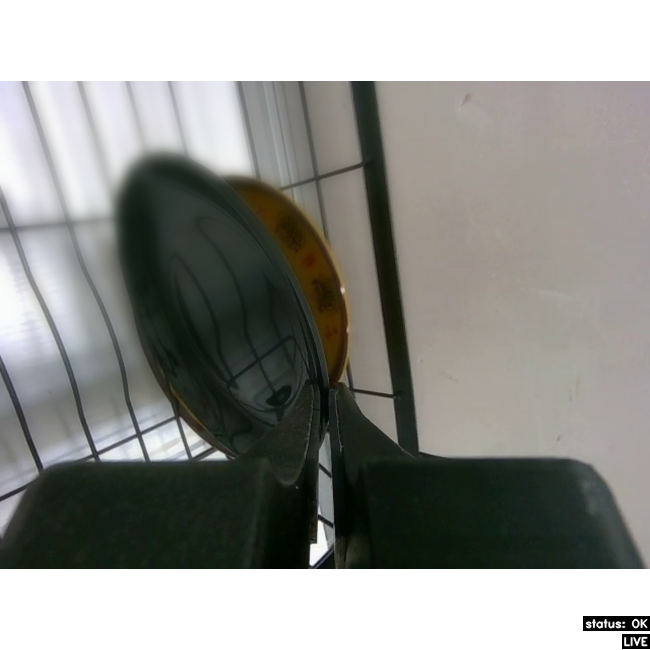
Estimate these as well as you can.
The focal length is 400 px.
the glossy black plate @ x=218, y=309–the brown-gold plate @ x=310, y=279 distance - 47 millimetres
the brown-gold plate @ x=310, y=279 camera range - 199 millimetres
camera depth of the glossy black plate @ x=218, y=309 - 191 millimetres
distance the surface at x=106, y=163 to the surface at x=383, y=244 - 179 millimetres
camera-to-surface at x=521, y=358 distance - 302 millimetres
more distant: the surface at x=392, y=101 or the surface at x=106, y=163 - The surface at x=392, y=101
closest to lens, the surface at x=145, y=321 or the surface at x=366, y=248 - The surface at x=145, y=321
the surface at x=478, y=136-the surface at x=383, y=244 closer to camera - The surface at x=383, y=244
